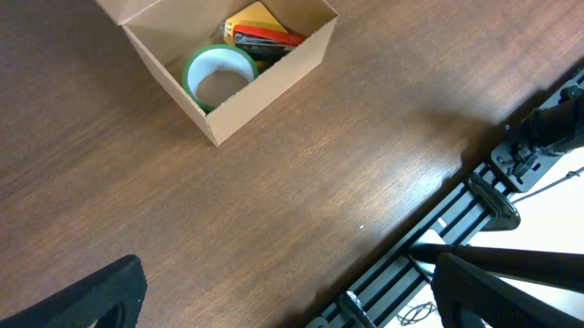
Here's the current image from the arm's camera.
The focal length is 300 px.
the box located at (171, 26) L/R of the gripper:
Left
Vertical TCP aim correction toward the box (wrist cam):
Up
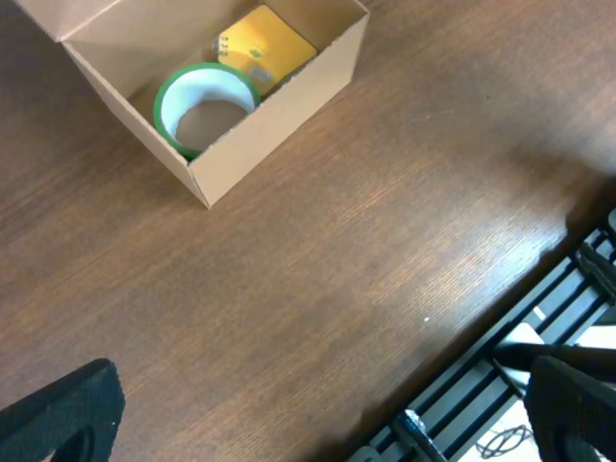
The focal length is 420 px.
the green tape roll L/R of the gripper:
Left
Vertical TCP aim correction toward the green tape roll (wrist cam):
Up
